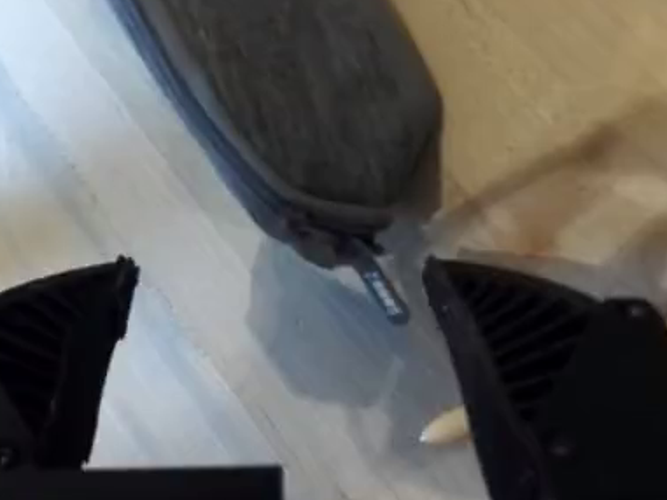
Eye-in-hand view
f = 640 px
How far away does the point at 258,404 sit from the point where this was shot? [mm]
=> 282
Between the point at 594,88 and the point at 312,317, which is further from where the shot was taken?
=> point at 312,317
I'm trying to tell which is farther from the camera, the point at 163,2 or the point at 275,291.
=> point at 275,291
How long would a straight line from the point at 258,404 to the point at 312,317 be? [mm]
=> 51
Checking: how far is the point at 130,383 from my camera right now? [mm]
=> 314
